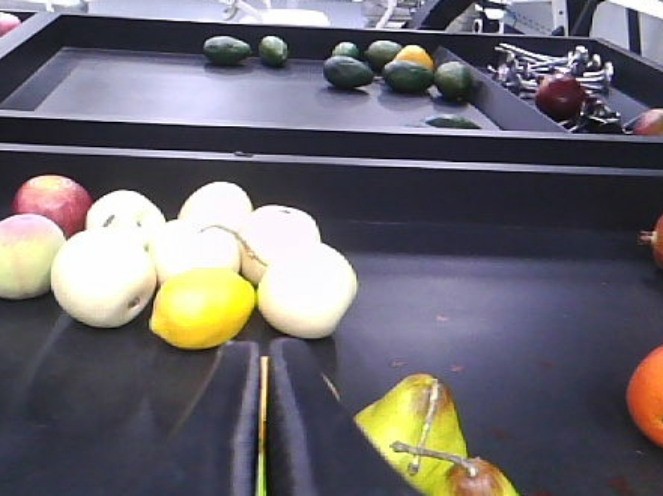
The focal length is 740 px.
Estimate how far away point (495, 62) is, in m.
1.594
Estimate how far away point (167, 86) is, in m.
1.331
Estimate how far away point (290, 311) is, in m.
0.600
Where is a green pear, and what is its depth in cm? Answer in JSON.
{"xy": [415, 414], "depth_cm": 43.2}
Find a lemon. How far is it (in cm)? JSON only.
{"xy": [205, 305], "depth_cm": 58.6}
